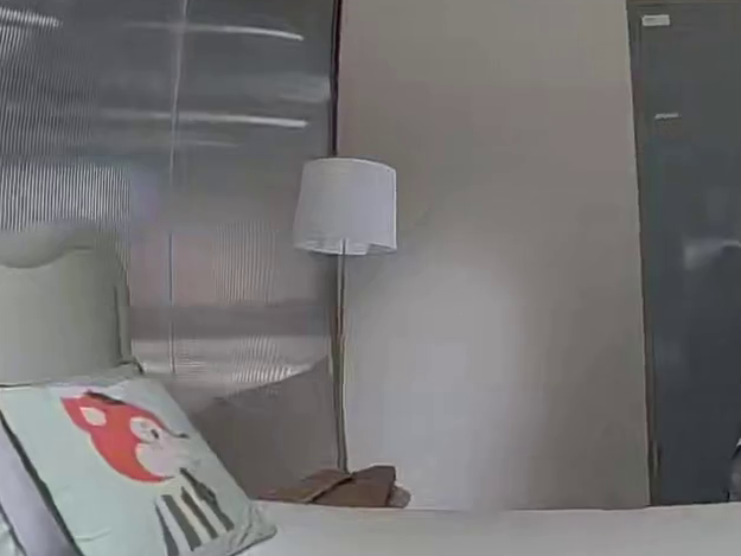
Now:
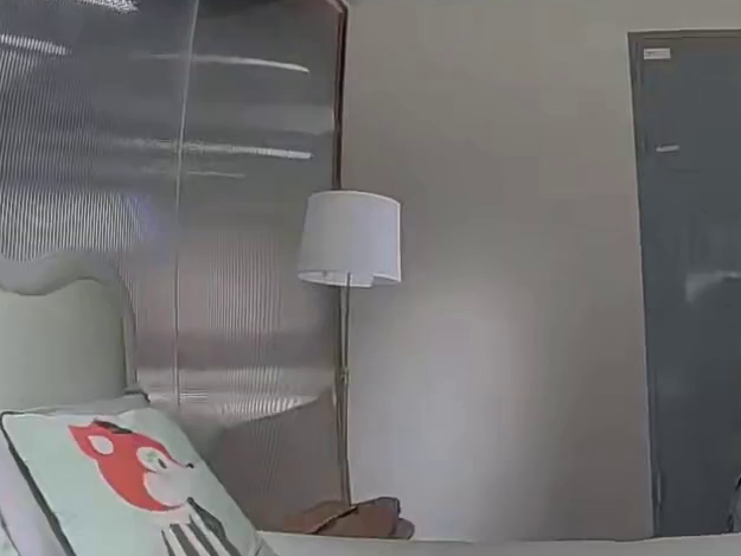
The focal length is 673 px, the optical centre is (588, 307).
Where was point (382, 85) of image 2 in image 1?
[378, 53]
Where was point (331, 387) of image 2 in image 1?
[327, 355]
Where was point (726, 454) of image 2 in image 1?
[723, 423]
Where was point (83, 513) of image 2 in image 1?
[75, 486]
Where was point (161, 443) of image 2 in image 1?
[155, 414]
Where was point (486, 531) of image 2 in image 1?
[482, 500]
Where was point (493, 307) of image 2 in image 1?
[490, 275]
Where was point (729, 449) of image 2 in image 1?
[727, 418]
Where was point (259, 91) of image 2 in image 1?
[253, 60]
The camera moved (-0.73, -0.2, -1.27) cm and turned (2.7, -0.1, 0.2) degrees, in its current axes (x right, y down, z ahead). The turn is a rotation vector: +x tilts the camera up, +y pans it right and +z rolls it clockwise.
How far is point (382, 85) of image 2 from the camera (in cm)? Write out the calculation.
Same point in image 1: (378, 53)
Lens distortion: too large to triangulate
Estimated depth ≈ 302.8 cm
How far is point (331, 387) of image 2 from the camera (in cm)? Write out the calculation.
Same point in image 1: (327, 355)
Lens distortion: too large to triangulate
Estimated depth ≈ 276.9 cm
